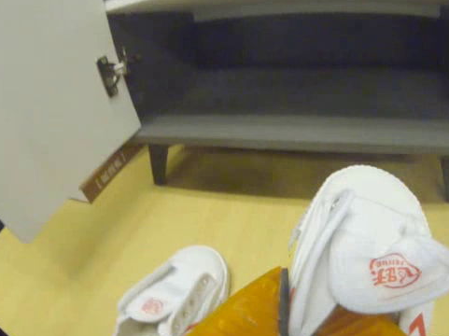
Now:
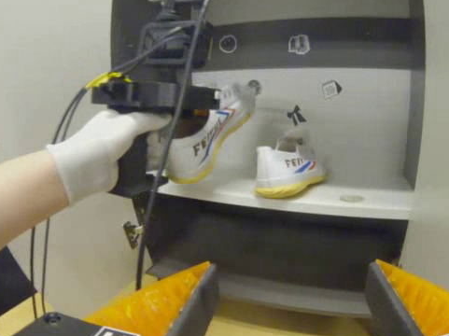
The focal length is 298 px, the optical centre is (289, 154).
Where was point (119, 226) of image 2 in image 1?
[93, 68]
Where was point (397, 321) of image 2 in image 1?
on the gripper
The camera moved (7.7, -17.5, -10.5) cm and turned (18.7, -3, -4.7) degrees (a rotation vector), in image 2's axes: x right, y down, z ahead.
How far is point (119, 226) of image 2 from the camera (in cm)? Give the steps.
In image 1: (93, 68)
Lens distortion: too large to triangulate
Estimated depth ≈ 43.6 cm
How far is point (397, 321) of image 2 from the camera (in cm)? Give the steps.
In image 1: it moves with the camera, so can't triangulate
Estimated depth ≈ 9.5 cm
